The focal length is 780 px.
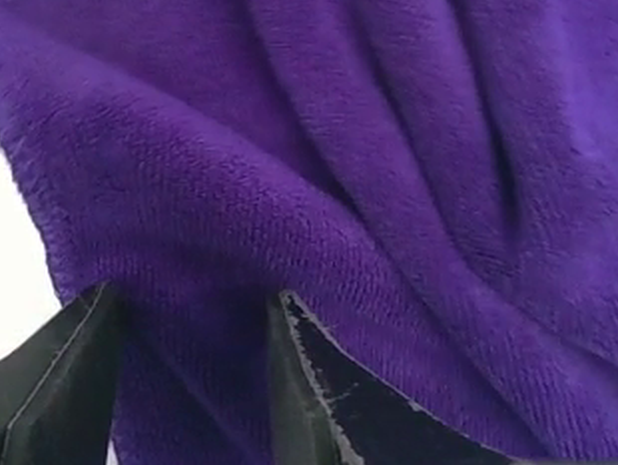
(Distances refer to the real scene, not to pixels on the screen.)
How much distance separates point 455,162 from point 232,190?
0.137ft

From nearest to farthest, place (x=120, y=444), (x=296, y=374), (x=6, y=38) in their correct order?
(x=296, y=374), (x=6, y=38), (x=120, y=444)

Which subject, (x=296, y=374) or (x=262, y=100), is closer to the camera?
(x=296, y=374)

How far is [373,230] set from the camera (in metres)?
0.15

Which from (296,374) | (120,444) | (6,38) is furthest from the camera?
(120,444)

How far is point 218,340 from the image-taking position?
15.0 cm

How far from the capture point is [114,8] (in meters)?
0.14

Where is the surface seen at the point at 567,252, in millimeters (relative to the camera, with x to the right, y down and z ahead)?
(47, 3, 149)

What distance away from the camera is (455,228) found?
0.491 ft

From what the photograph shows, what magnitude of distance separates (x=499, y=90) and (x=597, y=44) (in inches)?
0.91

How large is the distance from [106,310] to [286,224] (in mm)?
35

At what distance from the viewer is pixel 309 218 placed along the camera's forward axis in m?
0.14

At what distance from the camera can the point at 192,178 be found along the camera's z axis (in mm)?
138

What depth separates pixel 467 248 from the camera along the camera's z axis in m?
0.15

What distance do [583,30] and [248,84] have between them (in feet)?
0.21

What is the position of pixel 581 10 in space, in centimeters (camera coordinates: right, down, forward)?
(5.1, -4.2, 15.0)

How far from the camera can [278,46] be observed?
0.459 feet

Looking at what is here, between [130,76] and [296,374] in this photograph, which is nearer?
[296,374]

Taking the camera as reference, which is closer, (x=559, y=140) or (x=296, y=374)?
(x=296, y=374)

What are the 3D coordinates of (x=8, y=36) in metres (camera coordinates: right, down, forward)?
(-0.054, -0.035, 0.133)

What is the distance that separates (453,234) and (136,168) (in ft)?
0.20

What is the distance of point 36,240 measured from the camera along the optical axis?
0.14 metres

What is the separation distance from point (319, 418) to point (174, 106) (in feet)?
0.23
